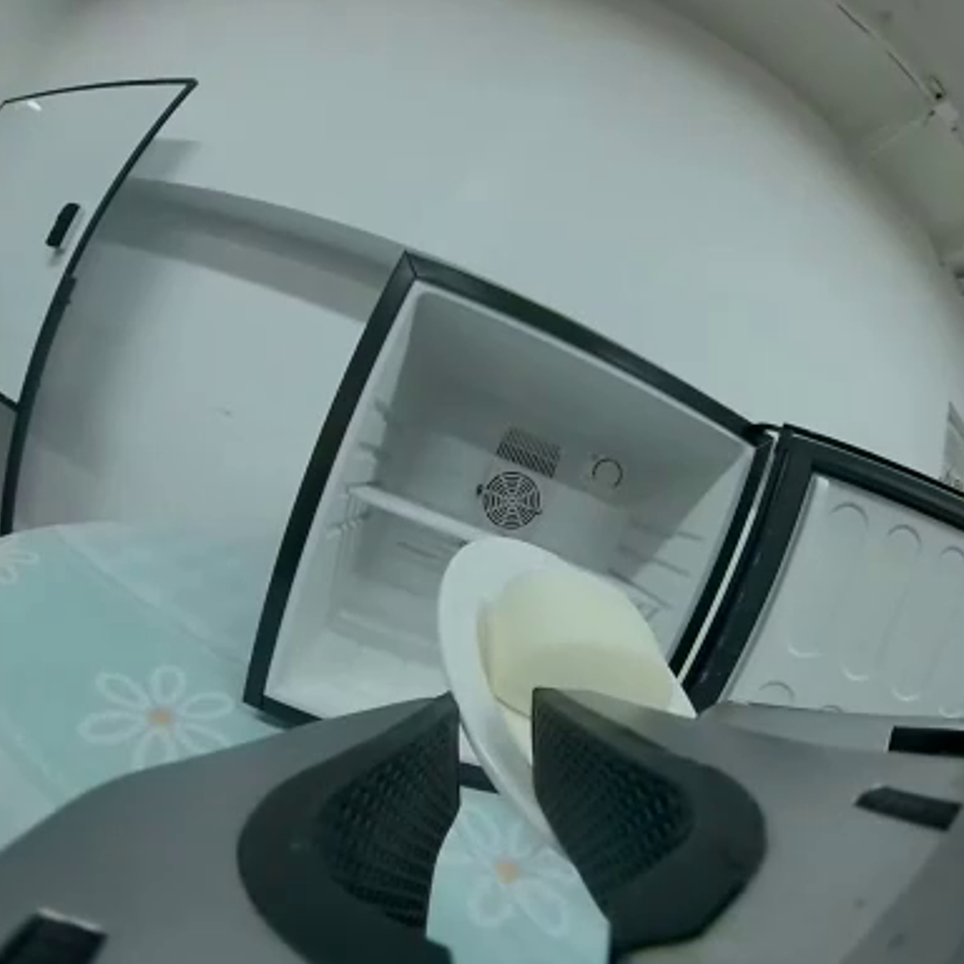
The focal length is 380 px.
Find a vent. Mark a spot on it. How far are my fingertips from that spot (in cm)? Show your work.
Where the fingertips would meet: pixel (534, 676), depth ≈ 11.0 cm
Vent: pixel (525, 450), depth ≈ 52.4 cm
Ahead = object depth - fingertip depth = 52.4 - 11.0 = 41.4 cm
Right of the fingertips ≈ 1.6 cm
Down from the fingertips ≈ -12.6 cm
Straight-line distance = sqrt(ahead^2 + right^2 + down^2) = sqrt(41.4^2 + 1.6^2 + (-12.6)^2) = 43.3 cm
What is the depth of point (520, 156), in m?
0.734
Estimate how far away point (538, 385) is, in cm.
41.9
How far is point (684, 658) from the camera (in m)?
0.354
